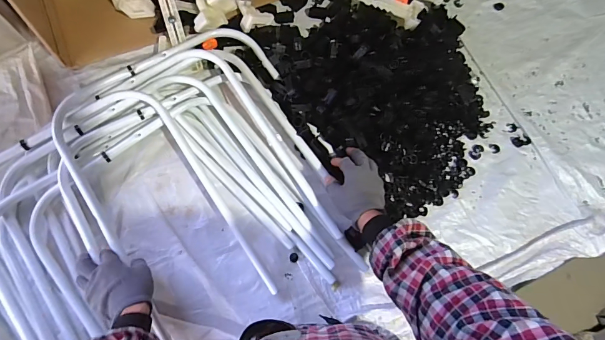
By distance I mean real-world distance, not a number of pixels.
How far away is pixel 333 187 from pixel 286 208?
0.097 metres

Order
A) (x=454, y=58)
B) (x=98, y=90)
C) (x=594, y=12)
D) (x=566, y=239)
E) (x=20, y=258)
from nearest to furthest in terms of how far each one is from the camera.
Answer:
(x=20, y=258) < (x=98, y=90) < (x=566, y=239) < (x=454, y=58) < (x=594, y=12)

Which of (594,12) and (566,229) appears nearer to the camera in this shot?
(566,229)

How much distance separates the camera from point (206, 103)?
680 millimetres

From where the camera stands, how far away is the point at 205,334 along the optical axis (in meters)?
0.569

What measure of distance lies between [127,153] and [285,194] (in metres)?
0.319

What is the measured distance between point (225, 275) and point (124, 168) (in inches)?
11.07

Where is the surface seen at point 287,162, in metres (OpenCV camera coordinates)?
(-0.029, -0.014, 0.633)

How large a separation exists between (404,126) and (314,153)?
0.179 meters

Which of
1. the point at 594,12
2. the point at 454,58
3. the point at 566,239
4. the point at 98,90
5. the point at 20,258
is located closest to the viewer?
the point at 20,258

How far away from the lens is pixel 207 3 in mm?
685

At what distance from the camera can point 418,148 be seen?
70.5 cm

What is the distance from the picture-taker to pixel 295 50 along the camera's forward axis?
706 mm

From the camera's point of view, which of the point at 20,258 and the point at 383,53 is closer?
the point at 20,258

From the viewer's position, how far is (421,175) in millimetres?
699

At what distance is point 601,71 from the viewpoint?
83.5 centimetres

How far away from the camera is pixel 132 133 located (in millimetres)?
625

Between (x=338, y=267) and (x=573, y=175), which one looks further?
(x=573, y=175)

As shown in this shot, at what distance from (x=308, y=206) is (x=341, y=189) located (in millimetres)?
84

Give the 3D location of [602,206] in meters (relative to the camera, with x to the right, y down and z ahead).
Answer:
(0.588, 0.071, 0.737)

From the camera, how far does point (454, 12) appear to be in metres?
0.839

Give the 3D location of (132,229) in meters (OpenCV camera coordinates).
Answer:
(-0.308, 0.107, 0.613)

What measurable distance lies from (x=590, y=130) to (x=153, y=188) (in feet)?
2.980
